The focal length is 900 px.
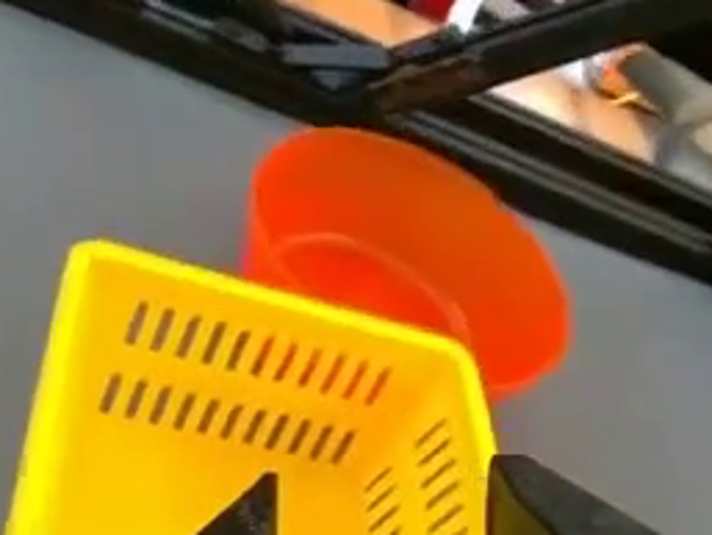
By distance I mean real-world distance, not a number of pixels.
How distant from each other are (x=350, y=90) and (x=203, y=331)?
0.677 ft

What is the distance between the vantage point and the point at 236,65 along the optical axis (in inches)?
15.85

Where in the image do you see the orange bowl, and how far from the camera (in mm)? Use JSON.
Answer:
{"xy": [411, 250], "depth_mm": 358}

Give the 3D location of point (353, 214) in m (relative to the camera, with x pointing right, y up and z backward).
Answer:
(-0.002, 0.020, -0.349)

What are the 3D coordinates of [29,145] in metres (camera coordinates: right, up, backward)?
(-0.119, 0.044, -0.321)

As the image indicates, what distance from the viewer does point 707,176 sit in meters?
0.522

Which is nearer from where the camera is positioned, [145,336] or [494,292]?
[145,336]

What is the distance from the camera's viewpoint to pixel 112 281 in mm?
220

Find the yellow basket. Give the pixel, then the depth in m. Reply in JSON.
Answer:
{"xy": [214, 389], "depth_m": 0.246}

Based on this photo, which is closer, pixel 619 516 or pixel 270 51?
pixel 619 516

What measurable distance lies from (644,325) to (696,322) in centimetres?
3.6

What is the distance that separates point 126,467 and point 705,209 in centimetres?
36.8

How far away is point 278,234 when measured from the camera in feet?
1.078

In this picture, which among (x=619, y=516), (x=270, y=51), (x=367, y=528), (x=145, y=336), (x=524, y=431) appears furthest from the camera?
(x=270, y=51)

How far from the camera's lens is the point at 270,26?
42.1 cm

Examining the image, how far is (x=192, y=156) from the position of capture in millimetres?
360

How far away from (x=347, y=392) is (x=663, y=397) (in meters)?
0.185

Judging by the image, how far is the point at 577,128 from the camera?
0.521m

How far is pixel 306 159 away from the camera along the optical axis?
32.2cm
